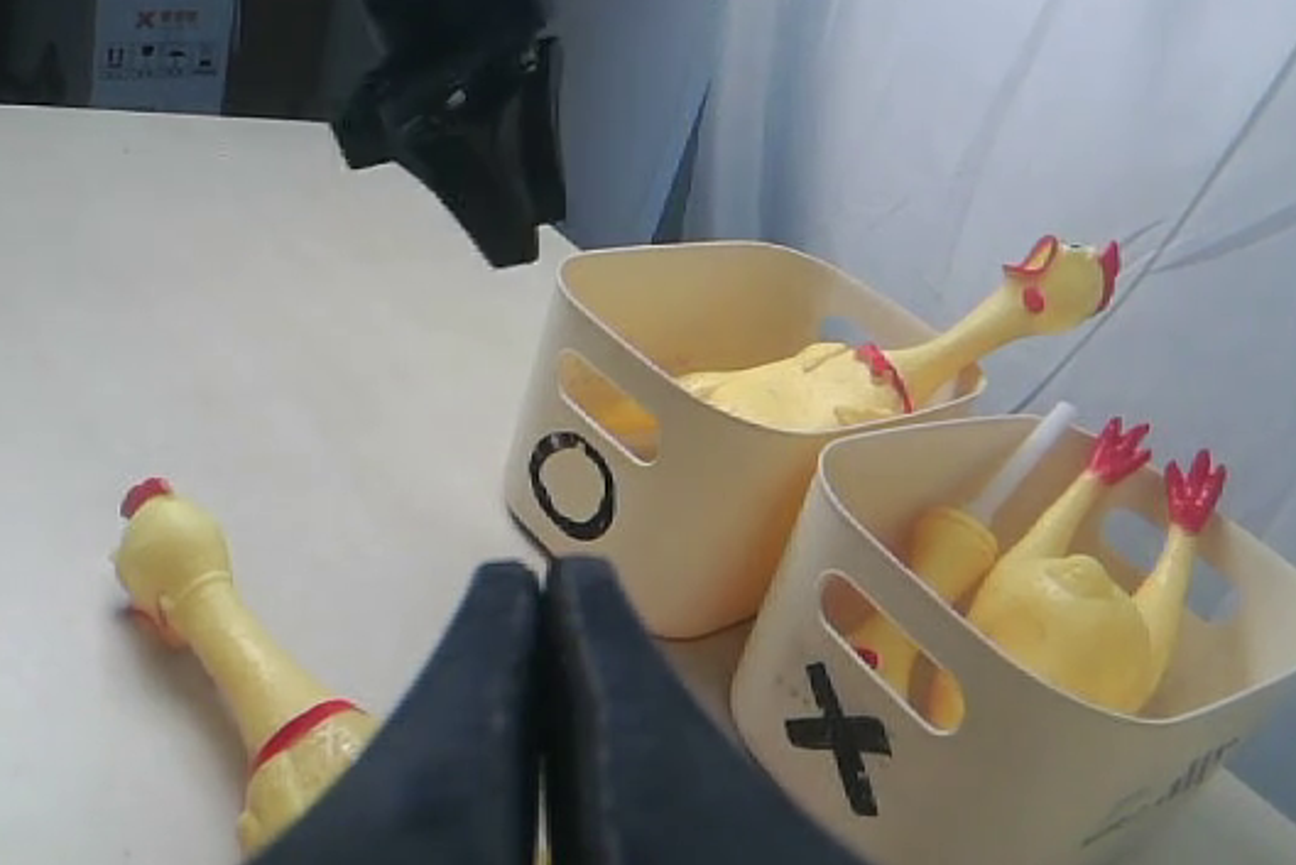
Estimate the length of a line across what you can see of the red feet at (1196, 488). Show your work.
Actual size: about 4.1 cm
Edges: (1196, 457), (1196, 532)
Size in pixels = 532 - 457 = 75 px
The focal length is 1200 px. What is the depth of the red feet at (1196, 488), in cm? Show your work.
Depth = focal length * actual size / size in pixels = 1200 * 4.1 / 75 = 65.6 cm
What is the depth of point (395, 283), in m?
0.887
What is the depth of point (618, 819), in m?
0.073
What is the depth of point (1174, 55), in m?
0.812
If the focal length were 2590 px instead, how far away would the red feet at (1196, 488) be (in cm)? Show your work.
Depth = focal length * actual size / size in pixels = 2590 * 4.1 / 75 = 141.6 cm
